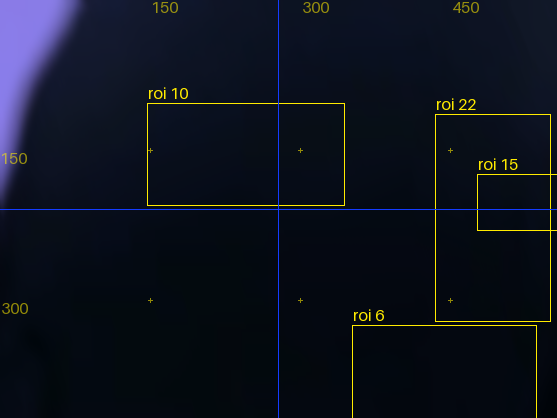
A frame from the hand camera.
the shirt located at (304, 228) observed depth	17 in.
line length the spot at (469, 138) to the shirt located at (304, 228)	4 in.
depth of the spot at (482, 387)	13 in.
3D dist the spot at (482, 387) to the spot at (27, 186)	16 in.
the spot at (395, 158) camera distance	16 in.
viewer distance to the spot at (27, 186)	25 in.
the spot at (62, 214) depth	23 in.
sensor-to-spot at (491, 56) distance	17 in.
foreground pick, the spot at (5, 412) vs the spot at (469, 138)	The spot at (469, 138).
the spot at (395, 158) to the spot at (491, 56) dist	3 in.
